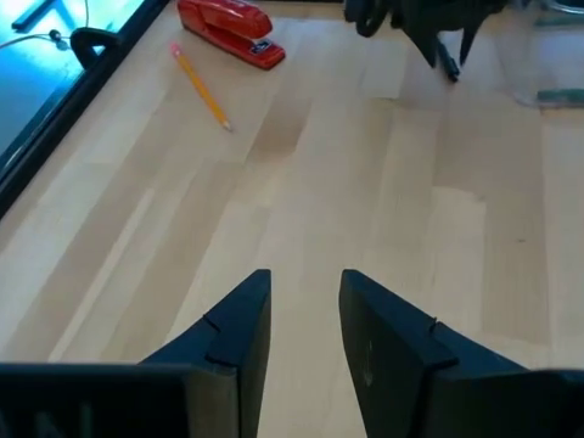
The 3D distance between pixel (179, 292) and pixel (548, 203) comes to 334 millimeters.
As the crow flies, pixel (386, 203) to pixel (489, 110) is 165 millimeters.
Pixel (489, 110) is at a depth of 425 millimeters.
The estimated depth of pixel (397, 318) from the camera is 75 millimeters.
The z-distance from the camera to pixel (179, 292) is 342 millimeters.
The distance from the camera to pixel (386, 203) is 373 millimeters.
